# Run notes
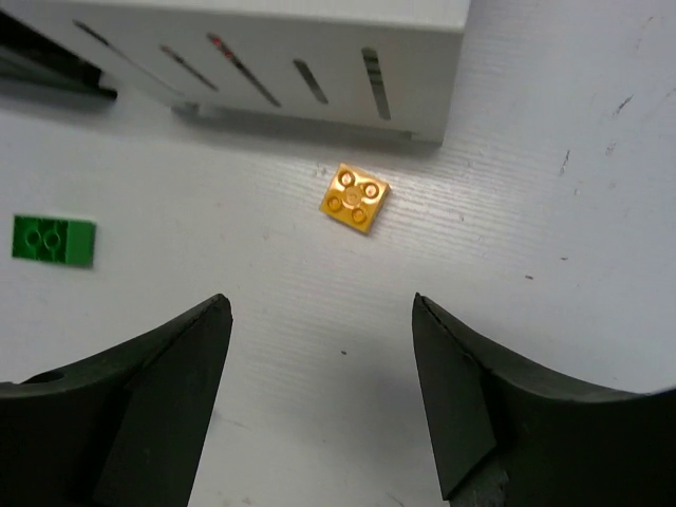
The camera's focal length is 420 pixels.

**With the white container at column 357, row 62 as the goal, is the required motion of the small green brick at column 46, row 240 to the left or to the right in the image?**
right

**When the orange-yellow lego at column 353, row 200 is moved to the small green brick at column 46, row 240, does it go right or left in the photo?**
left

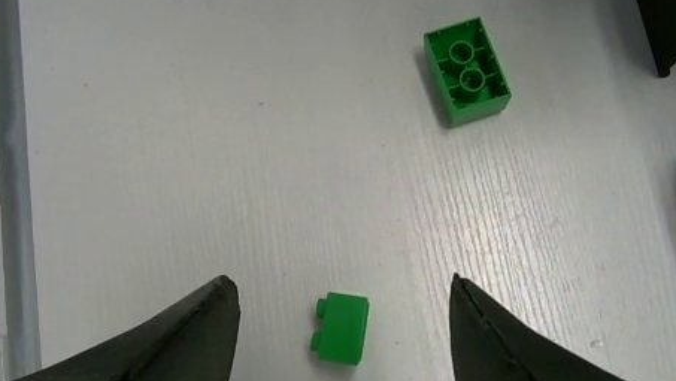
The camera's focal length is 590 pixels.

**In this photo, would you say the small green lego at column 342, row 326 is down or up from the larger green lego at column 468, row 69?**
down

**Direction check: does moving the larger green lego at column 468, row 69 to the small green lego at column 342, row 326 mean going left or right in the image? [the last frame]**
left

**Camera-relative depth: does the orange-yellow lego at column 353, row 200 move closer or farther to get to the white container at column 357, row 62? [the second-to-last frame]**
closer

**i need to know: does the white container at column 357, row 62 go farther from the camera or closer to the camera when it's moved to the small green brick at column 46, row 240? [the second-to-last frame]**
farther

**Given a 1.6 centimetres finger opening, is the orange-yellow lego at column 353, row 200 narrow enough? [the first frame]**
nope

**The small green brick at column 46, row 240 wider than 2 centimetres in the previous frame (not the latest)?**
yep

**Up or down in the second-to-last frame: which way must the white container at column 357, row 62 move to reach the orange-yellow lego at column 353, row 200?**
down

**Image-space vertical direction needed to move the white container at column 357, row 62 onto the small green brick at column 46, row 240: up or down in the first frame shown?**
down

